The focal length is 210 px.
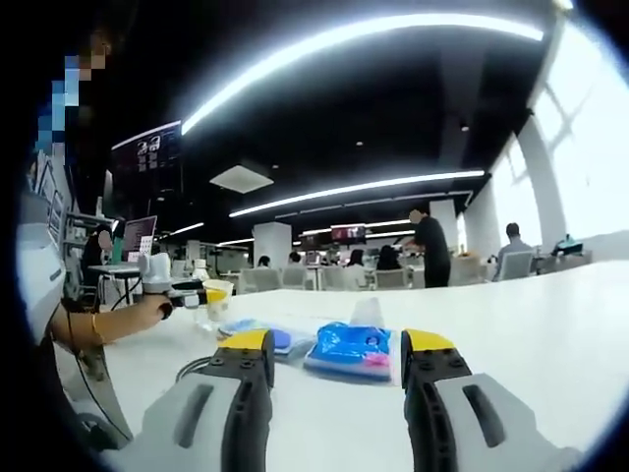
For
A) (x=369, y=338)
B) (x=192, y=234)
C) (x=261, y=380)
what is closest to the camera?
(x=261, y=380)

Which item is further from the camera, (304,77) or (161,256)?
(304,77)

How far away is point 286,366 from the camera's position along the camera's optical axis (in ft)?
0.914

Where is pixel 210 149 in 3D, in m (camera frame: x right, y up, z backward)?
(-2.134, 1.526, -2.878)

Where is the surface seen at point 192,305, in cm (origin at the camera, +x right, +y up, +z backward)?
(-28.3, -13.2, -32.6)

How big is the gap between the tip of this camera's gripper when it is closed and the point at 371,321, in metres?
0.180

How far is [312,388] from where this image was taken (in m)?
0.214

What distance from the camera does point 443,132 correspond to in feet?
9.392

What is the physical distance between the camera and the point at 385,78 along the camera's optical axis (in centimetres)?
193.4

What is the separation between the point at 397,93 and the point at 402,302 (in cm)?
265.0

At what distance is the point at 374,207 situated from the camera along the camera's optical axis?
17.877ft

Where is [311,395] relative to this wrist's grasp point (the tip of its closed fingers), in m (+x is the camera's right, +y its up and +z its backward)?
(-0.040, -0.133, -0.070)

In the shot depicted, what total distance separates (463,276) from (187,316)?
3.182 m

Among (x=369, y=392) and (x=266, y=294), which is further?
(x=266, y=294)

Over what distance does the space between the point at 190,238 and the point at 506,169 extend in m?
7.569

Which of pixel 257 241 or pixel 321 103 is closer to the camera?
pixel 321 103

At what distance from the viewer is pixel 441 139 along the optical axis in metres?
3.041

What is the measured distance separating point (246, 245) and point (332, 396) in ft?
17.635

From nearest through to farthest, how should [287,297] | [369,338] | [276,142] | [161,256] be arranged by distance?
[369,338] → [161,256] → [287,297] → [276,142]

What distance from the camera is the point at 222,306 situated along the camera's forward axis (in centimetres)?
38.6

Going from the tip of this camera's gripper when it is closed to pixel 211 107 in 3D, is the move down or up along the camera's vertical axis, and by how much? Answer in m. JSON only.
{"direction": "up", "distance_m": 1.551}

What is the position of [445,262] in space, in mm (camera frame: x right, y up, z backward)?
(1575, -331, -2666)

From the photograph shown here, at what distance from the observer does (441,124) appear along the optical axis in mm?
2672

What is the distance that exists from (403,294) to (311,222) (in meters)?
4.737

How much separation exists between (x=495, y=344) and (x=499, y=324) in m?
0.119

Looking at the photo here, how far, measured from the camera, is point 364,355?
0.246m

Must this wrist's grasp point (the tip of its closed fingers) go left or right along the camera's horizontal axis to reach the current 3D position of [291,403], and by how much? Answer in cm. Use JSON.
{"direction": "left", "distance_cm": 6.1}
